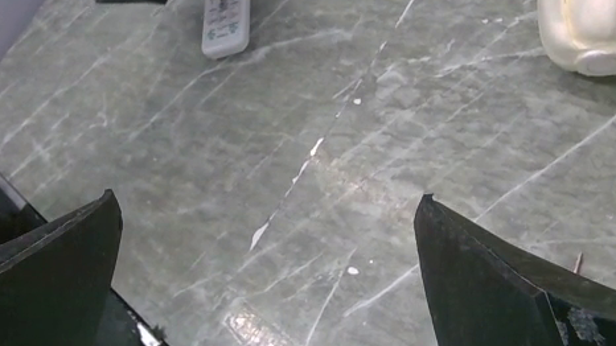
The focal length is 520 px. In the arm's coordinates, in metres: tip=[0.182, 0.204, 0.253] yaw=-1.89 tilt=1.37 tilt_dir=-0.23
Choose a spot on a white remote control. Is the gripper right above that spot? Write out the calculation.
White remote control: pixel (226, 29)
Going straight down, the gripper lands at: (441, 325)
Error right in the picture ~ -0.165 m
Error up in the picture ~ 0.286 m
Picture right, in the arm's axes = (cos(yaw), sin(yaw)) = (cos(-1.89), sin(-1.89)) = (-0.314, -0.949)
Picture up, in the arm's axes = (-sin(yaw), cos(yaw)) = (0.949, -0.314)
Move = error right * picture right + error up * picture up = -0.165 * (-0.314, -0.949) + 0.286 * (0.949, -0.314) = (0.323, 0.067) m
Target = tip + move = (0.182, 0.204) + (0.323, 0.067) = (0.505, 0.271) m
Length of the move = sqrt(0.323**2 + 0.067**2) = 0.330 m
Lined up (within 0.02 m)? 0.330 >= 0.02, so no
